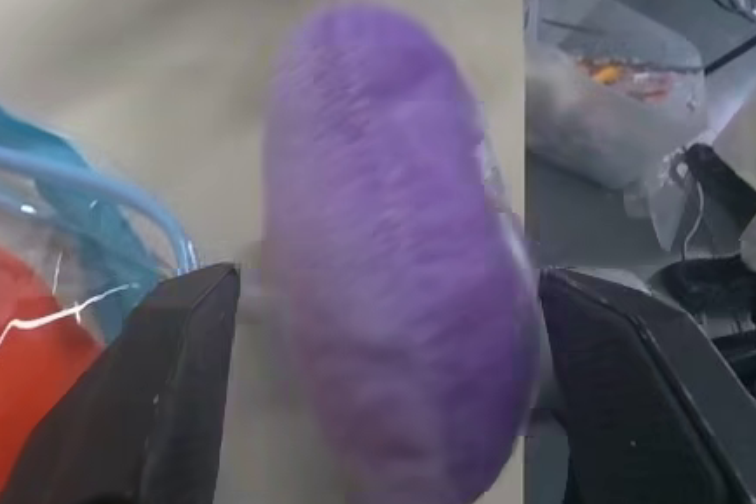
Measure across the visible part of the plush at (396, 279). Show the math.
Real size ≈ 8.3 cm
Opposite edges: (307, 20), (472, 500)
Size in pixels = √((472 − 307)² + (500 − 20)²) = 508 px
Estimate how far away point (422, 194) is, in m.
0.10
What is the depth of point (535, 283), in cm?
10.7
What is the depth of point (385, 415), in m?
0.09
